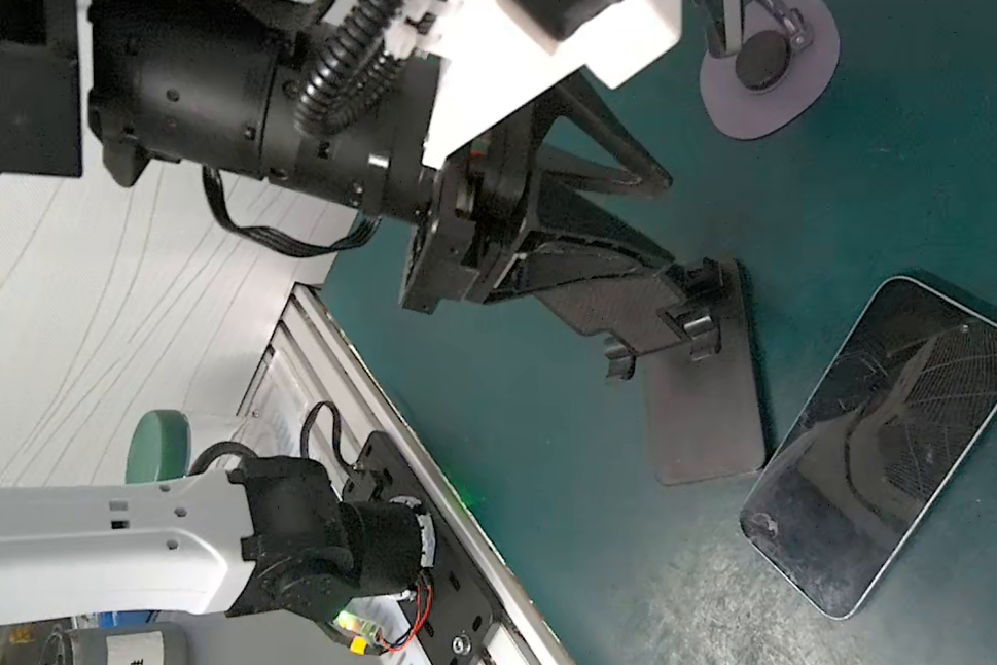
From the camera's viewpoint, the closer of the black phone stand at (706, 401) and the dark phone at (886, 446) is the dark phone.
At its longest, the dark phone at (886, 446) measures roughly 0.147 m.
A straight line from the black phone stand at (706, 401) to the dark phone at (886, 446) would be 0.101 m long.
